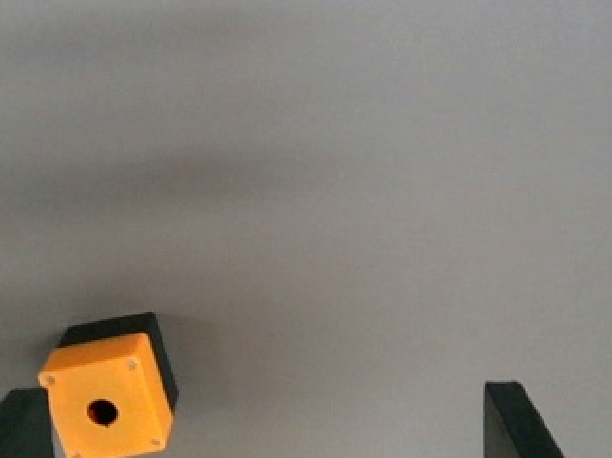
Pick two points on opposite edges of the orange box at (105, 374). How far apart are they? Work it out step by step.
True span ≈ 9.6 cm
Edges: (95, 324), (122, 456)
Span in the image = sqrt((122 - 95)^2 + (456 - 324)^2) = 135 px
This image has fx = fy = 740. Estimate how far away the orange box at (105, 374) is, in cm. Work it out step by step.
Distance = focal length * true span / span in the image = 740 * 9.6 / 135 = 52.6 cm
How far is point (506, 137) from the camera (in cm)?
53.0
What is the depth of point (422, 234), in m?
0.548
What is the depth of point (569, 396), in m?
0.585
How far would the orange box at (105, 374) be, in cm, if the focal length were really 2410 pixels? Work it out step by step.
Distance = focal length * true span / span in the image = 2410 * 9.6 / 135 = 171.4 cm
